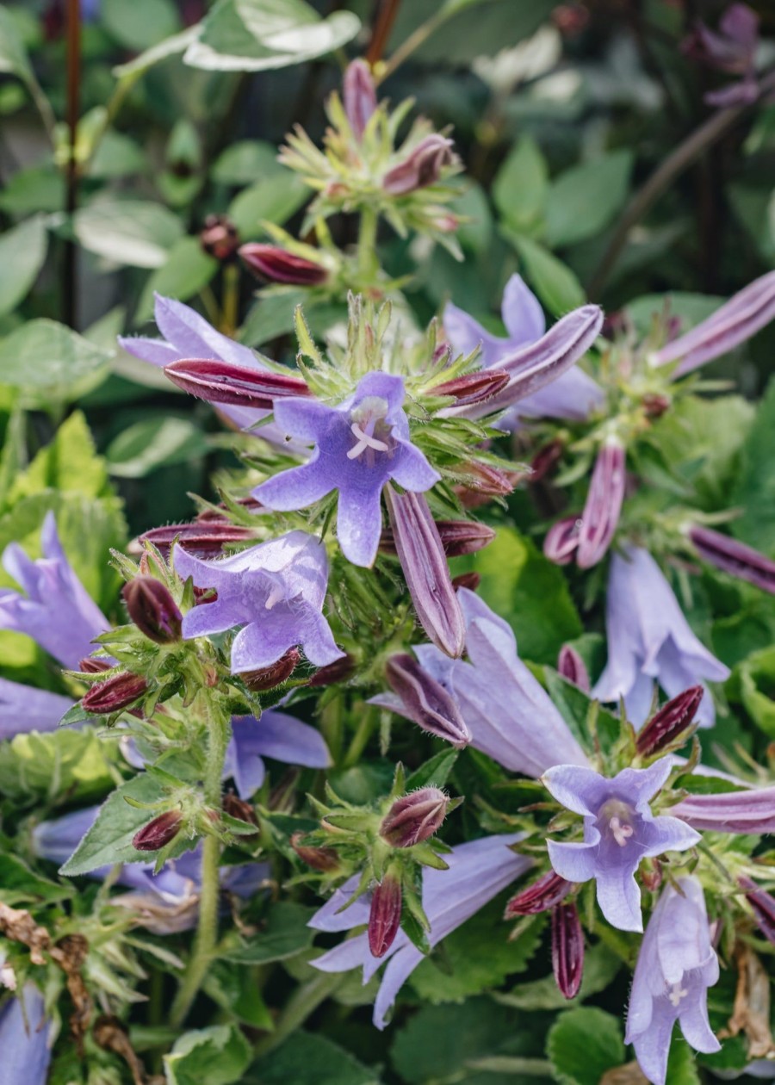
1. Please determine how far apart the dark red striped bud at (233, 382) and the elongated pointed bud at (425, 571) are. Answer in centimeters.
around 5.7 centimeters
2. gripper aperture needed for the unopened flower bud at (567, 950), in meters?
around 0.007 meters
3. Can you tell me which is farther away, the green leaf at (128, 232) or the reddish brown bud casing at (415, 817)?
the green leaf
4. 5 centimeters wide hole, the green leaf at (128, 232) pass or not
yep
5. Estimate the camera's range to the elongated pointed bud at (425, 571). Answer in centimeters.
around 39.0 centimeters
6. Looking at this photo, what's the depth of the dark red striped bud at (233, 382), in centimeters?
around 38.9 centimeters
